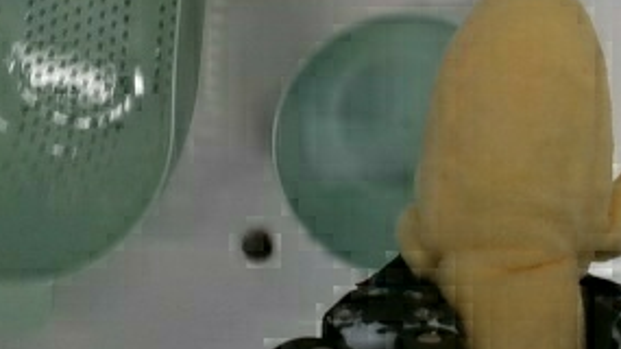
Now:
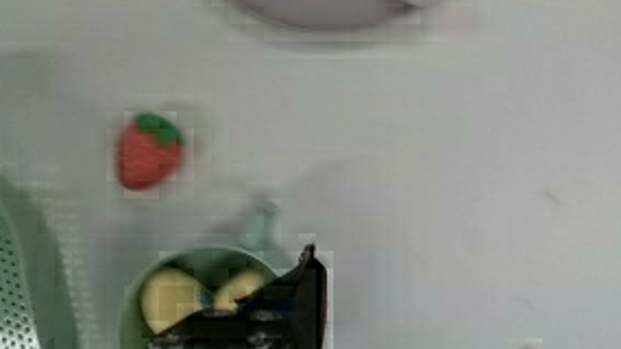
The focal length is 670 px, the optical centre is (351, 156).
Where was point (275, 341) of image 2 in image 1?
on the gripper
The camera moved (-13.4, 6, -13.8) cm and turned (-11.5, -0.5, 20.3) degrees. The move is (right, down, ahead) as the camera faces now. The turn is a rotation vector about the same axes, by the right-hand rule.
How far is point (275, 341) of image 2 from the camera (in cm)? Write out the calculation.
Same point in image 1: it moves with the camera, so can't triangulate
Depth ≈ 11.2 cm
